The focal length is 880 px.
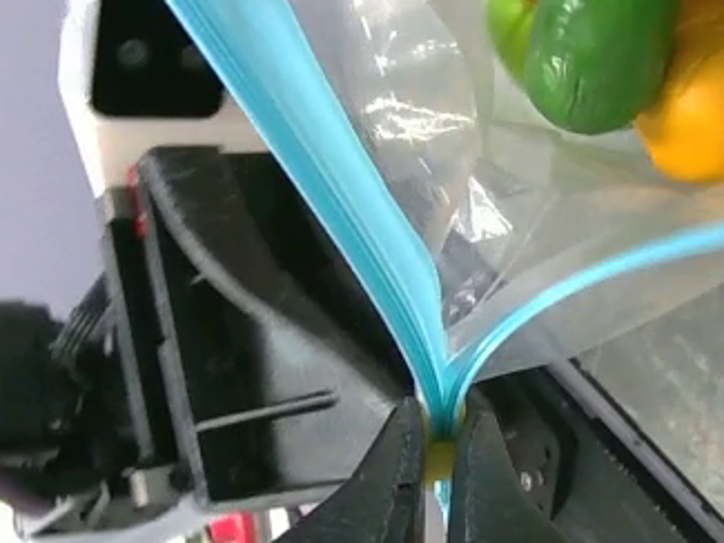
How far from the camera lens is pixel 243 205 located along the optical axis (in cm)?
24.0

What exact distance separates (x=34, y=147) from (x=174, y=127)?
0.43 metres

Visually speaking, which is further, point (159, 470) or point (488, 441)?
point (159, 470)

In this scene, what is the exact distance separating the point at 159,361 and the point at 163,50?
3.41 inches

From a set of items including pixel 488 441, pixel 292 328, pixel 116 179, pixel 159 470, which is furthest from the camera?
pixel 116 179

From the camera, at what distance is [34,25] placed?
2.024 feet

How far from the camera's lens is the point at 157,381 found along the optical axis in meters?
0.25

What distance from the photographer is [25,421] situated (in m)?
0.29

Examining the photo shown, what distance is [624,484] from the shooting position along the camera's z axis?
38.6cm

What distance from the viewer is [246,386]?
23.5 cm

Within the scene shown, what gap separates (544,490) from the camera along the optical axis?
443 mm

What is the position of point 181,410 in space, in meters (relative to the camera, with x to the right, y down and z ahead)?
(-0.047, 0.037, 0.236)

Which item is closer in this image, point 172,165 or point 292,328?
point 292,328

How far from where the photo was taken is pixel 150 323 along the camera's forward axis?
0.834ft

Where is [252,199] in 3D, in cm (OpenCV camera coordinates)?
(-3.0, -2.0, 25.3)

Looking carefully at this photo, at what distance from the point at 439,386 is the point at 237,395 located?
0.10 m

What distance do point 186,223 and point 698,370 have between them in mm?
203

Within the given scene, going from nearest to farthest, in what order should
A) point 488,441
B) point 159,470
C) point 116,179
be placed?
point 488,441
point 159,470
point 116,179

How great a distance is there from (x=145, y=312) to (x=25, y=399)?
6.5cm

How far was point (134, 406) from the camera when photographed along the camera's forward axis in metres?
0.25

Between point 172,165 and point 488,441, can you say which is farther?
point 172,165

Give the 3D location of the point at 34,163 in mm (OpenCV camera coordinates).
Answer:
(-231, -76, 661)

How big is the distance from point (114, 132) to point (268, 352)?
81mm
